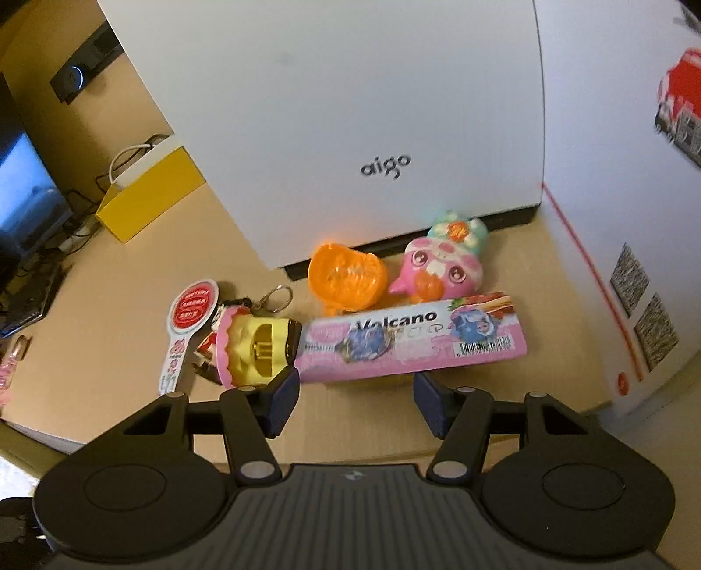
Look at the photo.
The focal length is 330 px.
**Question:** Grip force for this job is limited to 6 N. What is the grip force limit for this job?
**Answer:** The grip force limit is 6 N.

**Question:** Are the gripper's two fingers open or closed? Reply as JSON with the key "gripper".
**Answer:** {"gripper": "open"}

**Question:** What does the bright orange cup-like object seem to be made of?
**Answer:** It seems to be made of translucent plastic.

**Question:** Between the orange translucent ridged shell at 346,276 and pixel 457,406, which is further from where the shot was taken?
**Answer:** The orange translucent ridged shell at 346,276.

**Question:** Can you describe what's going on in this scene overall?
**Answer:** A black two-fingered gripper is reaching over a light tan tabletop with a cluster of small colourful items, including toy-like figures and a printed packet. A large white panel stands behind them and another white surface with printed codes is on the right. Part of a screen and some cables can be seen on the left.

